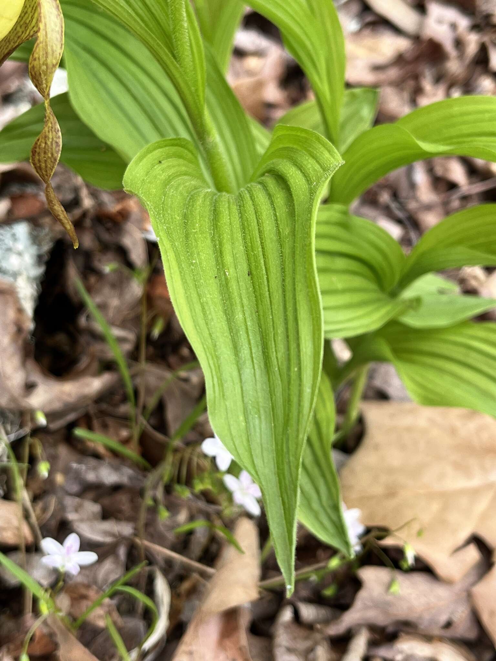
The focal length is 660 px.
The broad ribbed leaf at pixel (246, 301) is at a depth of 0.147 metres.
From where the picture was taken, the white flower at pixel (66, 554) is about 0.192 metres away.
In the real scene, the thin stick at pixel (175, 556) and the decaying leaf fragment at pixel (412, 605) are separated by 0.082 metres, point to point.
Comparing the decaying leaf fragment at pixel (412, 605) with the green plant stem at pixel (215, 157), the nearer to the camera is the green plant stem.
The thin stick at pixel (175, 556) is at a depth of 0.221 metres.
Seen from the camera, the point at (114, 205) lies at a depth of 0.286 metres.
